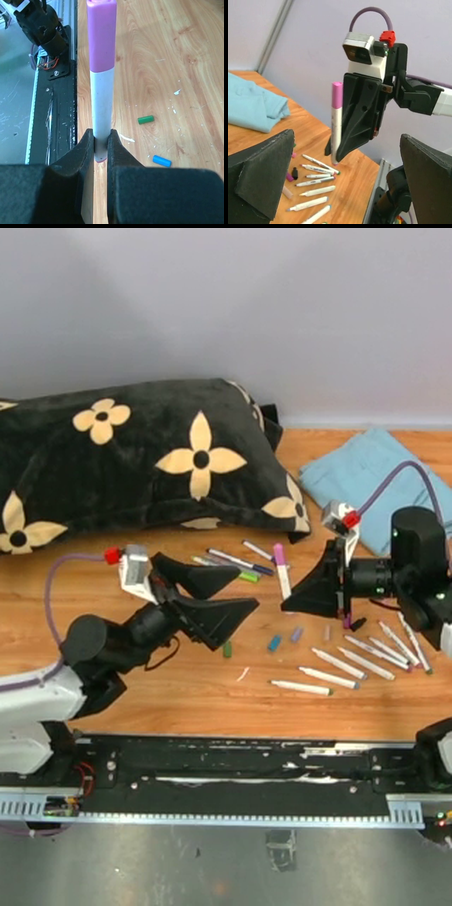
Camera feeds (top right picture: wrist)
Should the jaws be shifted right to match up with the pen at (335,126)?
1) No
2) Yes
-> 1
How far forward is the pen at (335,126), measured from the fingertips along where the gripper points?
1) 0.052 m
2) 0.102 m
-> 1
